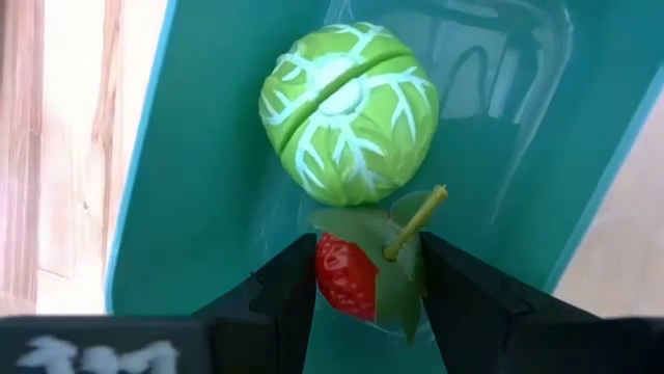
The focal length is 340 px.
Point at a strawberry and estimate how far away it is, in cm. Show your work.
Location: (347, 271)
Endpoints: (343, 311), (348, 242)
Size in pixels = sqrt((348 - 343)^2 + (311 - 242)^2) = 69 px
Actual size: about 1.8 cm
Distance = focal length * actual size / size in pixels = 340 * 1.8 / 69 = 8.9 cm
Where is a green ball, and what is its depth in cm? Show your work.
Location: (349, 100)
Endpoints: (303, 37), (396, 187)
Size in pixels = sqrt((396 - 303)^2 + (187 - 37)^2) = 176 px
Actual size: about 4.6 cm
Distance = focal length * actual size / size in pixels = 340 * 4.6 / 176 = 8.9 cm
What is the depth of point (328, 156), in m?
0.09
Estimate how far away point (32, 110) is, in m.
0.17
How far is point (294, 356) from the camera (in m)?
0.07
